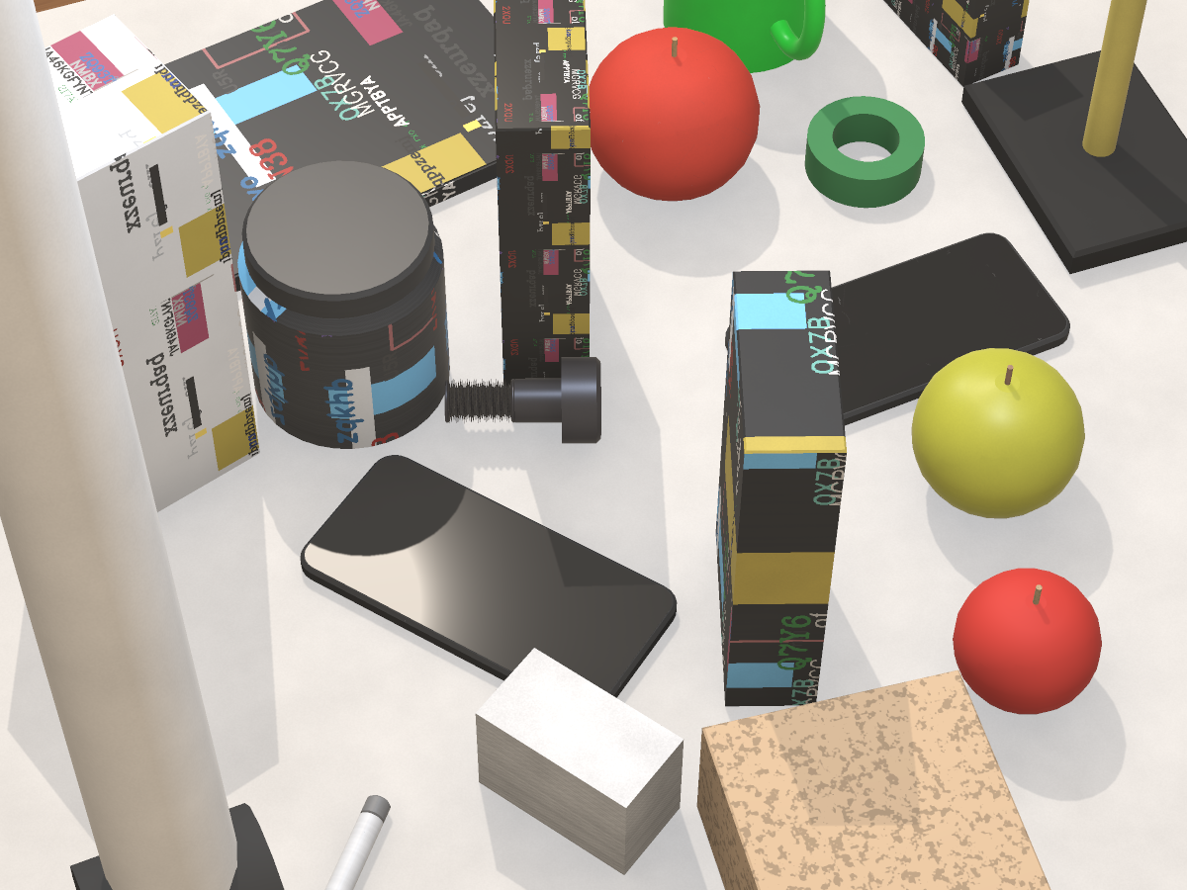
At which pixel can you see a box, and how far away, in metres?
(778, 486), 1.024 metres

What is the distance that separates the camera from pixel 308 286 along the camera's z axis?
114.7 centimetres

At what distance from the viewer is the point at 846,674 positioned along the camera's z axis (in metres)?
1.151

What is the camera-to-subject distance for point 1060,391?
1.167 meters

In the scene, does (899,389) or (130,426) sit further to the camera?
(899,389)

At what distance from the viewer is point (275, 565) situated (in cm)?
118.4

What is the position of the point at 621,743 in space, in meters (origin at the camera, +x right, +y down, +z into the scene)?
(0.011, 0.115, 1.069)

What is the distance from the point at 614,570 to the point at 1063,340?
0.800ft

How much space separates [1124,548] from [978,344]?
4.76 inches

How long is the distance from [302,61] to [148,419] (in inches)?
10.82

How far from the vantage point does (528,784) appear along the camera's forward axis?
3.577ft

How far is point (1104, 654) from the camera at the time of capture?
3.798 feet

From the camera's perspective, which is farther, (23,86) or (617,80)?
(617,80)

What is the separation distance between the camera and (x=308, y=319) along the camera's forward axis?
1.157 m

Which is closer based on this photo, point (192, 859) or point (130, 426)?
point (130, 426)

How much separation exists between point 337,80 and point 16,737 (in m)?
0.387

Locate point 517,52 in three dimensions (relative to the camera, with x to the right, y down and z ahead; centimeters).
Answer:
(-3.1, -16.1, 114.0)

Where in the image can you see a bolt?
(538, 400)

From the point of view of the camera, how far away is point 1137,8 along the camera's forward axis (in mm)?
1243
